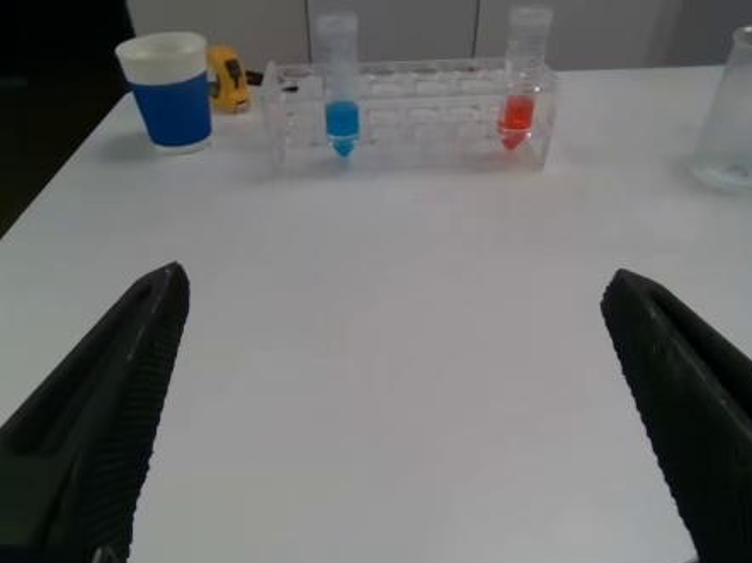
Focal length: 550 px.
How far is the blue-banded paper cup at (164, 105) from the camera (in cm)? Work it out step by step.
Real size: about 10.6 cm
Opposite edges: (159, 34), (168, 151)
Apparent size = sqrt((168 - 159)^2 + (151 - 34)^2) = 117 px
Depth = focal length * real size / apparent size = 550 * 10.6 / 117 = 49.8 cm
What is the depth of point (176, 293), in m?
0.107
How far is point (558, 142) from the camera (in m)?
0.499
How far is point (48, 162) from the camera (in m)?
2.223
